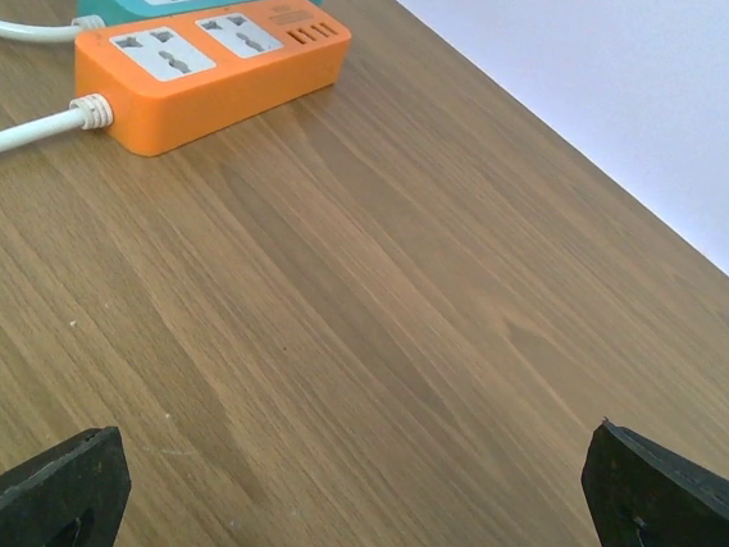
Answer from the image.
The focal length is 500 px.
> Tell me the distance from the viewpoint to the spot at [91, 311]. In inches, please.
6.6 in.
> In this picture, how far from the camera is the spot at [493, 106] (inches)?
15.8 in.
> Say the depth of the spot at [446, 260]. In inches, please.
10.2 in.
